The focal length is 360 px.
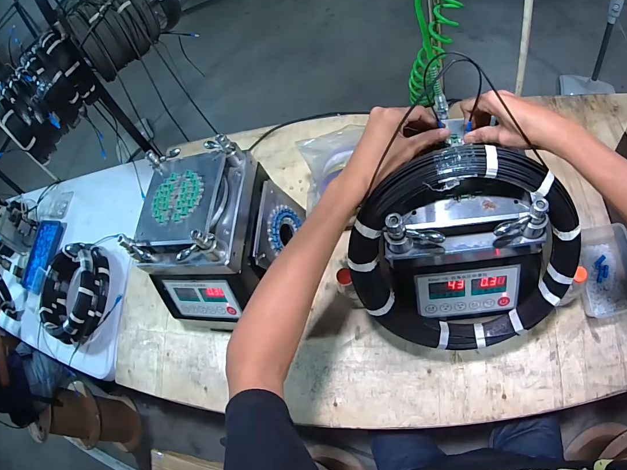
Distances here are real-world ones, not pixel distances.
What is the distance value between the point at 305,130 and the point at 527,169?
66.2cm

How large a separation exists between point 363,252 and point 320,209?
0.087 meters

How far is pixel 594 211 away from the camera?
0.561 m

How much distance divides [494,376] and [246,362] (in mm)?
434

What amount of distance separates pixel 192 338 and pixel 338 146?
54.0cm

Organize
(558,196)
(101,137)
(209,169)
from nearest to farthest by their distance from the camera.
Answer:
1. (558,196)
2. (209,169)
3. (101,137)

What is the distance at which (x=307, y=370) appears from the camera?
25.87 inches

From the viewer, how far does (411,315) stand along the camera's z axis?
505 millimetres

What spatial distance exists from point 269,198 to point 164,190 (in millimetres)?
200

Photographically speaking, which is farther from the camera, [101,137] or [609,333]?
[101,137]

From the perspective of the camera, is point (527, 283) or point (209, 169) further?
point (209, 169)

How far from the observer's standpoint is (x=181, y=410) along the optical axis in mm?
1480

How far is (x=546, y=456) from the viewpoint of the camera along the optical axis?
453 mm

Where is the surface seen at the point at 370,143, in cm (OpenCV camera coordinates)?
(6.5, -10.7, 40.2)

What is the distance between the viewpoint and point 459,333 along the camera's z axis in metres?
0.479

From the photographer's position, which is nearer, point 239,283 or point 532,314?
point 532,314

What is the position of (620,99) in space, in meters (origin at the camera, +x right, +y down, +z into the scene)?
(0.803, -0.353, 0.625)

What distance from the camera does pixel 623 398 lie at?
2.525 ft

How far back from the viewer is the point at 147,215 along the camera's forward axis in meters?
0.579

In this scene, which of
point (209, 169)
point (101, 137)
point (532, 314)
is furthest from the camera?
point (101, 137)

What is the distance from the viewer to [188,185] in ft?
1.875

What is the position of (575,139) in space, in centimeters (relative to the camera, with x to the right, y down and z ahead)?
(27.5, -9.9, 29.1)

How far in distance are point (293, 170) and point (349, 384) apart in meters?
0.515
